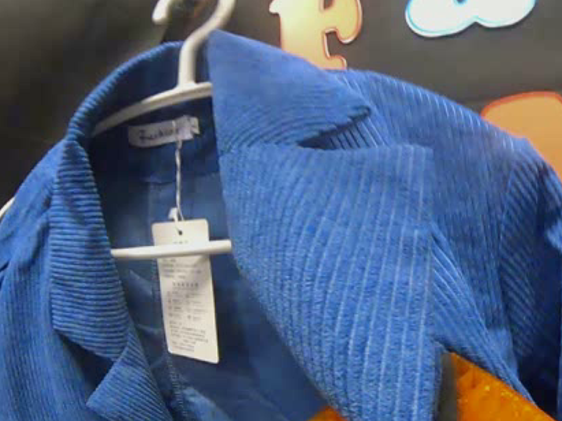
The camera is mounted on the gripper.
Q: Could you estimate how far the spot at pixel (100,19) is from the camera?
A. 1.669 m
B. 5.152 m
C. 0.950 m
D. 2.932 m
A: C
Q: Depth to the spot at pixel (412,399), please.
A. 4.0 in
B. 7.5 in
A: A
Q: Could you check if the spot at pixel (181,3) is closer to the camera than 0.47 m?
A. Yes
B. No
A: A
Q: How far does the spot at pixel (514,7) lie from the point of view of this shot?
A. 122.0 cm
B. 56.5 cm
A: B
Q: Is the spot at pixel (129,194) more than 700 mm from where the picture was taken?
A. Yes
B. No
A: B
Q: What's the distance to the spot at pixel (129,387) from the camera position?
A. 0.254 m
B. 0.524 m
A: A
